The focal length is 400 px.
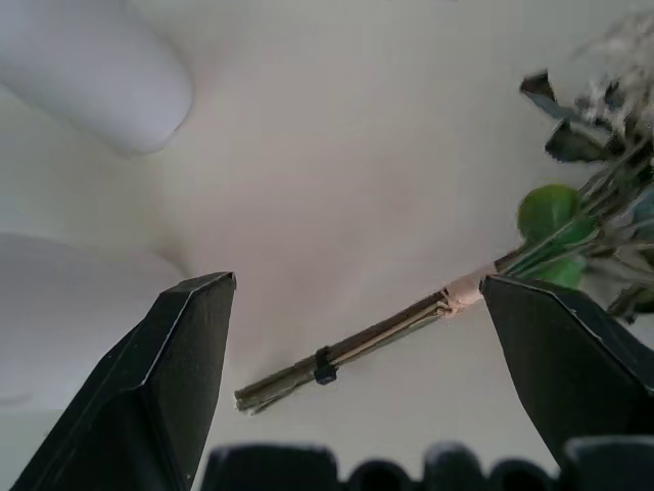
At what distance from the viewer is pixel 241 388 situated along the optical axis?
20.4 centimetres

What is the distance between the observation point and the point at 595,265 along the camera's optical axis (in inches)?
6.65

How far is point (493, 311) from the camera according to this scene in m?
0.098

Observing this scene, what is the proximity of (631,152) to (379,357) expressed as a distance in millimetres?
130

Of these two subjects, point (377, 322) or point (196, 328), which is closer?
point (196, 328)

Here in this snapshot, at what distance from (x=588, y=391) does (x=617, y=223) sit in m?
0.113

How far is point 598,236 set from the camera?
15.3 centimetres

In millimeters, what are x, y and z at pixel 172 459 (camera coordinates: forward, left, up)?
(63, 24, -34)

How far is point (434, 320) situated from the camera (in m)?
0.186

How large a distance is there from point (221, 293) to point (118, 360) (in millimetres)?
34

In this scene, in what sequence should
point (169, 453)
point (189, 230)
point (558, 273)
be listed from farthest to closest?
1. point (189, 230)
2. point (558, 273)
3. point (169, 453)

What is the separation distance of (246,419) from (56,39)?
208 mm

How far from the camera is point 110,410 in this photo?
56 millimetres

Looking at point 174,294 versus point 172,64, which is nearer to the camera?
point 174,294

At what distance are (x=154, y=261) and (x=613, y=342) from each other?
9.01 inches

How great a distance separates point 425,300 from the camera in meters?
0.188

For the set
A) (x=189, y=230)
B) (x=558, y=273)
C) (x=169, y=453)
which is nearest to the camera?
(x=169, y=453)

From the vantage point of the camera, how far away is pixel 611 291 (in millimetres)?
175

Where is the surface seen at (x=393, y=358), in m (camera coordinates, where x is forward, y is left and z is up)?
(0.187, -0.033, -0.053)

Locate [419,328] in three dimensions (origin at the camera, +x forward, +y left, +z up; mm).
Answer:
(187, -45, -39)

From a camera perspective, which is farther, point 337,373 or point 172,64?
point 172,64

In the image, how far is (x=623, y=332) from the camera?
65 mm

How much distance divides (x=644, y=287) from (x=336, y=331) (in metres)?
0.136
